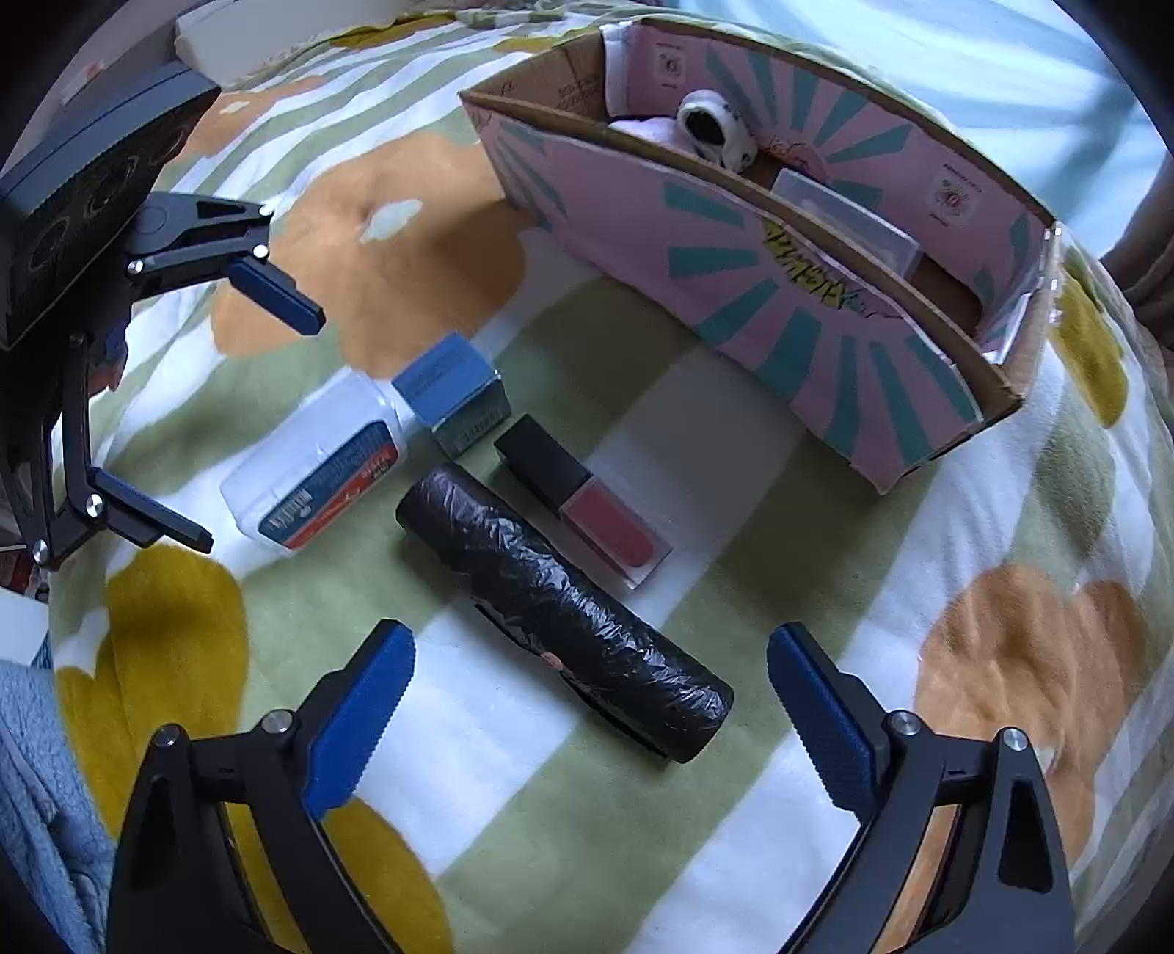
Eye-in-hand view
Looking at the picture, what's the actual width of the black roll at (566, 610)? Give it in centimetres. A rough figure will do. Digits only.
3
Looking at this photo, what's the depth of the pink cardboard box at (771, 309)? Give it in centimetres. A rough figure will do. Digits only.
15
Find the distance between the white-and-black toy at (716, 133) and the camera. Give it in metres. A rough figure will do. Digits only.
0.19
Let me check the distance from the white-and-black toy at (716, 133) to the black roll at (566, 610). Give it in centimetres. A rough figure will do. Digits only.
27
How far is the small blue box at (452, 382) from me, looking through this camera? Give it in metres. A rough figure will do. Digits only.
0.16
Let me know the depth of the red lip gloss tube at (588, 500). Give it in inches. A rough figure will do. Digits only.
6
